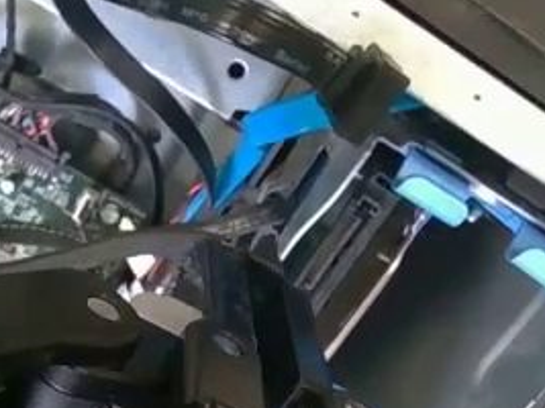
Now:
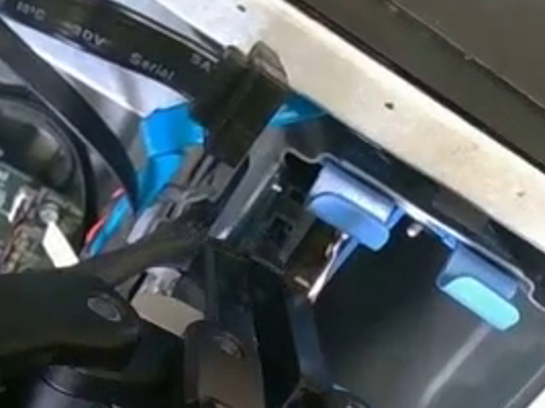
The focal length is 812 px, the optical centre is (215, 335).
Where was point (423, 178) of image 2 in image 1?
[502, 161]
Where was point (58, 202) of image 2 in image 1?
[118, 203]
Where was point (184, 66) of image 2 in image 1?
[319, 61]
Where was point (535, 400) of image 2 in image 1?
out of view
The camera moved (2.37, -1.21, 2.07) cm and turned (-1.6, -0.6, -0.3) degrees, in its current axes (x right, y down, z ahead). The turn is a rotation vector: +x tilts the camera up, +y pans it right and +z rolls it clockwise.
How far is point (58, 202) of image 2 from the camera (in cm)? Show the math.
In image 1: (118, 203)
Lens distortion: small
Without the rotation = (118, 203) rotated by (1.6, 0.6, 0.3) degrees = (127, 179)
Parallax in x = 127 - 58 = 69 px
Pixels from centre = 127 - 215 = -88 px
Depth = (focal length * move right - pixels from centre * move ahead) / parallax = (812 * 2.37 - (-88) * 2.07) / 69 = (1924.44 - (-182.16)) / 69 = 2106.6 / 69 = 30.5 cm
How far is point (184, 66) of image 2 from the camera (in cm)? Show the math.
In image 1: (319, 61)
Lens distortion: small
Without the rotation = (319, 61) rotated by (1.6, 0.6, 0.3) degrees = (330, 36)
Parallax in x = 330 - 184 = 146 px
Pixels from centre = 330 - 215 = 115 px
Depth = (focal length * move right - pixels from centre * move ahead) / parallax = (812 * 2.37 - 115 * 2.07) / 146 = (1924.44 - 238.05) / 146 = 1686.39 / 146 = 11.6 cm
